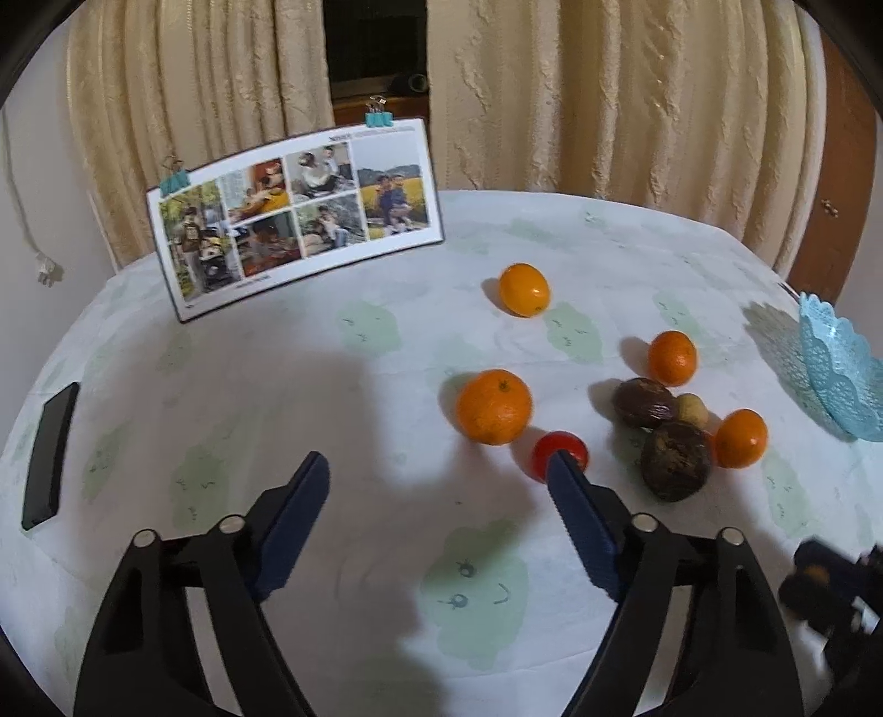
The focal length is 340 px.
(1) Does the orange have a width larger than 6 cm? True or false?
Solution: false
(2) Imagine sliding the orange near (493, 407) to where the small red tomato near (560, 441) is: how far left/right, up/down and forward/back does it go, by the camera's axes?
Solution: right by 3.1 cm, then down by 1.6 cm, then back by 0.9 cm
